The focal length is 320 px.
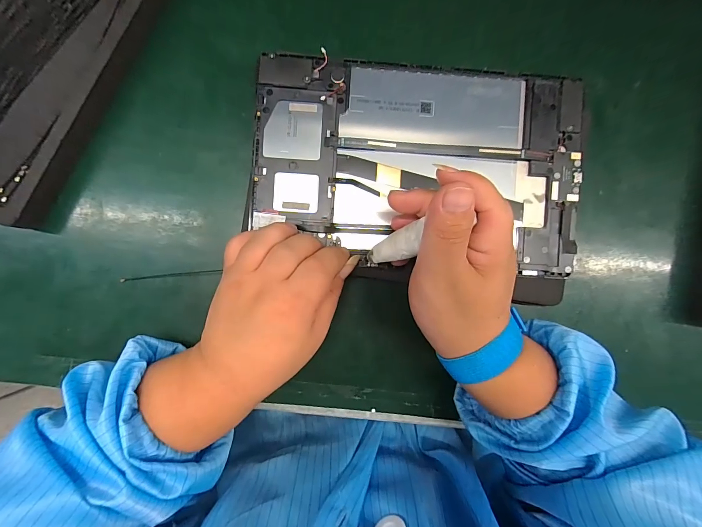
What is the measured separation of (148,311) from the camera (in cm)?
25.4

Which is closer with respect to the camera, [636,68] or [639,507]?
[639,507]

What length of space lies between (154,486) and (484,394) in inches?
7.57

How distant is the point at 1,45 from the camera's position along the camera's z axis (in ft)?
0.753

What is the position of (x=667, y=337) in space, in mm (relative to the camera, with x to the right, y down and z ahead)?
(272, 64, 277)

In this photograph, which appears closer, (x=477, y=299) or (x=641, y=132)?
(x=477, y=299)

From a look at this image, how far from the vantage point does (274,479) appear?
208 mm

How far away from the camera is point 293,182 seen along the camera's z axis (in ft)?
0.768

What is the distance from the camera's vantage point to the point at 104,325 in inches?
9.90

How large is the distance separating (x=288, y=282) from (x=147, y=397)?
4.20 inches

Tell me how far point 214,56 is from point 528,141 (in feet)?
0.815

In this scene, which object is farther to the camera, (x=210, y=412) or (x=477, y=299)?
(x=210, y=412)

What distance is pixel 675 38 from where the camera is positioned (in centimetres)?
27.1

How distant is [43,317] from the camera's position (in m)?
0.250

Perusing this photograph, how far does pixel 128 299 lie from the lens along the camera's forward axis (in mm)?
253

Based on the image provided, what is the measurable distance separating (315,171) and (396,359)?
160 mm

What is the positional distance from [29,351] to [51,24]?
0.243m

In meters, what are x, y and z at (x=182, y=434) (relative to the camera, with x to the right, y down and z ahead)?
(-0.100, 0.101, 0.191)

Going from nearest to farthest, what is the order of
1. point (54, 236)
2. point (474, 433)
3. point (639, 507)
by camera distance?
point (639, 507) < point (474, 433) < point (54, 236)

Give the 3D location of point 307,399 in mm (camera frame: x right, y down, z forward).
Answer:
(-35, 110, 261)

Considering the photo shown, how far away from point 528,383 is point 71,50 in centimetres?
38.2

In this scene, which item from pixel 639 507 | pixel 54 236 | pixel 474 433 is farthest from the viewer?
pixel 54 236

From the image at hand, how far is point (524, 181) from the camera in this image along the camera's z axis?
24.3 centimetres
